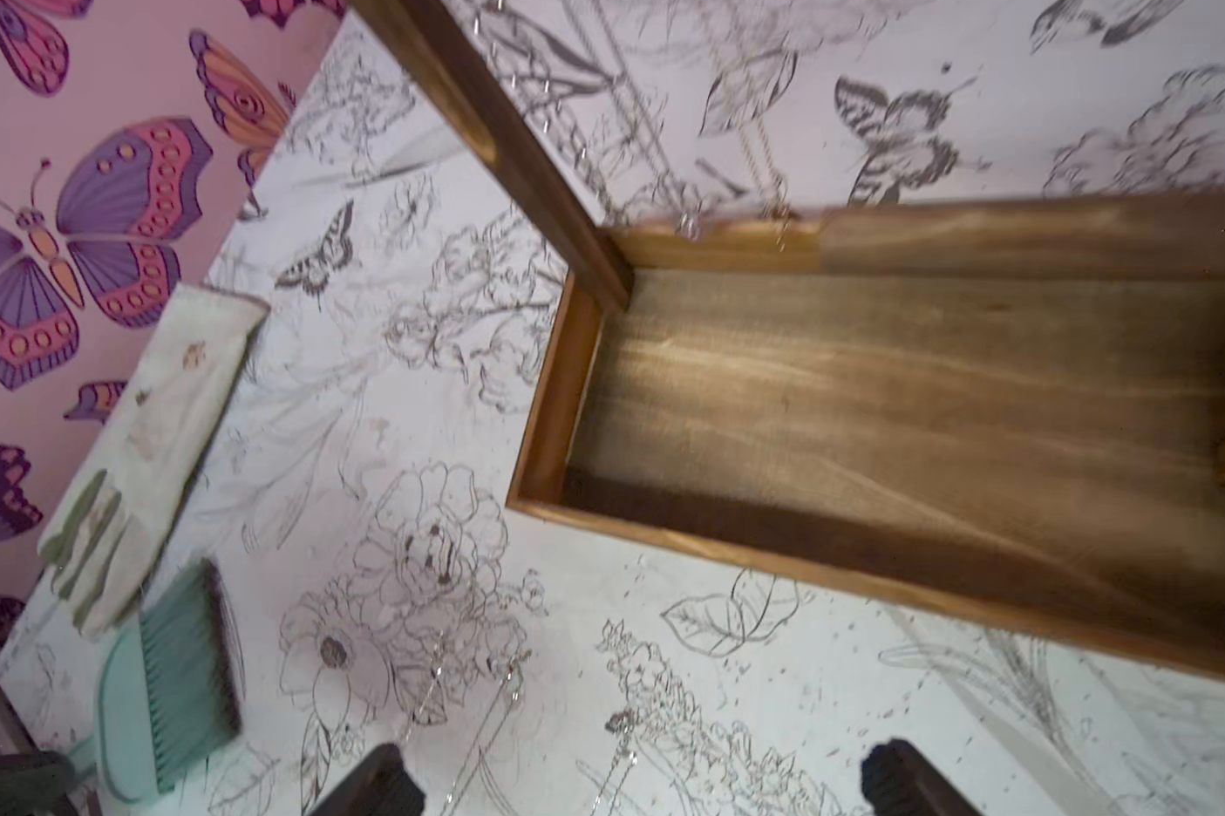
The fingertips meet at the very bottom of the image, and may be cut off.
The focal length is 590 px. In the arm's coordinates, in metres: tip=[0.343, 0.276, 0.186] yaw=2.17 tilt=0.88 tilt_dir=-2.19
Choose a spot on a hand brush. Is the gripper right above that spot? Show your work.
Hand brush: at (167, 684)
Going straight down, the gripper lands at: (800, 715)
Error right in the picture ≈ -0.402 m
Error up in the picture ≈ 0.004 m
Picture right, in the arm's axes = (cos(yaw), sin(yaw)) = (cos(2.17), sin(2.17)) = (-0.564, 0.826)
Picture up, in the arm's axes = (-sin(yaw), cos(yaw)) = (-0.826, -0.564)
Move = error right × picture right + error up × picture up = -0.402 × (-0.564, 0.826) + 0.004 × (-0.826, -0.564) = (0.223, -0.334) m
Goal = tip + move = (0.343, 0.276) + (0.223, -0.334) = (0.566, -0.058) m
Length of the move = √(0.223² + (-0.334)²) = 0.402 m
Lined up (within 0.02 m)? 0.402 ≥ 0.02, so no
